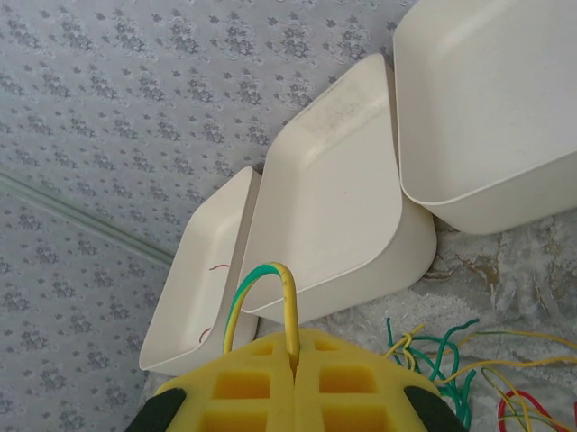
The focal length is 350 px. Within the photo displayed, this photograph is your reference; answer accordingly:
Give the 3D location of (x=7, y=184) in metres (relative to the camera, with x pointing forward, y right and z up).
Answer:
(0.786, -0.637, 0.071)

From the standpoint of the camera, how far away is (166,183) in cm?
78.2

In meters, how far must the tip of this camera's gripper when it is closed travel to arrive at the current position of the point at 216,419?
0.04

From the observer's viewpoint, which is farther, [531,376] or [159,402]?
[531,376]

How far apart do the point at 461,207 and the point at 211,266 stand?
23.39 inches

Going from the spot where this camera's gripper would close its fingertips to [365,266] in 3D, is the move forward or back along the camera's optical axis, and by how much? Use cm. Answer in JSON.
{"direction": "forward", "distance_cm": 21.6}

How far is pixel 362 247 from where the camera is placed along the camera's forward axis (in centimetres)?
43.0

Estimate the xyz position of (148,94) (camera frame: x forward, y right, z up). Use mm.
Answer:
(619, -250, 217)

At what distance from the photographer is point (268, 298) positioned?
1.571ft

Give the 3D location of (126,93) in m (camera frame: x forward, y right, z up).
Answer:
(0.620, -0.289, 0.219)

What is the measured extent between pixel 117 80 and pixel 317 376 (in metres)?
0.67

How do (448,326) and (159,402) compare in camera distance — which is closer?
(159,402)

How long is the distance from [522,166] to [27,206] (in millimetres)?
950

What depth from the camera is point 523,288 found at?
0.27 m

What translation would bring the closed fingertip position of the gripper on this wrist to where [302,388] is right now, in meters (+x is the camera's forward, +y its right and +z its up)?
(-0.029, 0.001, 0.004)

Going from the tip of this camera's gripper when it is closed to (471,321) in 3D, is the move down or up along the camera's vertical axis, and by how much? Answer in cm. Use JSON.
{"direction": "down", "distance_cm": 4.9}

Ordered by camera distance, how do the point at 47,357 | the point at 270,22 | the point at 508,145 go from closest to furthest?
the point at 508,145
the point at 270,22
the point at 47,357

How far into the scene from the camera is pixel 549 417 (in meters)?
0.22

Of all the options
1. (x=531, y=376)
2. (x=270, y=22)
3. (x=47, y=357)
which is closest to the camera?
(x=531, y=376)

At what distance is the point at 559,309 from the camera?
0.25 metres

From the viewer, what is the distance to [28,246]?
76.8cm

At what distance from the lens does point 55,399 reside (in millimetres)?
677

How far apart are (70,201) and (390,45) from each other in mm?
787

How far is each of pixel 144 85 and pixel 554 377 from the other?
2.167 ft

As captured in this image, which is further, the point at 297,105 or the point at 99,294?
the point at 99,294

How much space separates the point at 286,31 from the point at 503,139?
344 millimetres

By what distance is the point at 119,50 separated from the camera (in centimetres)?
56.5
